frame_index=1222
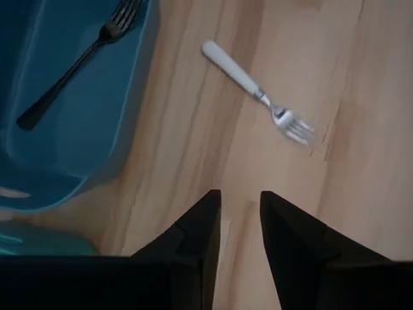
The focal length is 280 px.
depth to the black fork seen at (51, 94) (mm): 325
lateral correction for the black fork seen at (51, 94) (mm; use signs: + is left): +210
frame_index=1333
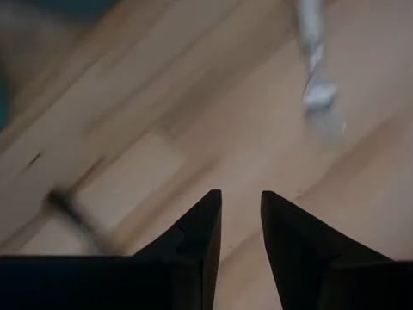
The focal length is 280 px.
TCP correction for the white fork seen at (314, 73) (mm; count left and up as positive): -70, +42
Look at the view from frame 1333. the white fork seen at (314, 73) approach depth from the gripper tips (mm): 153
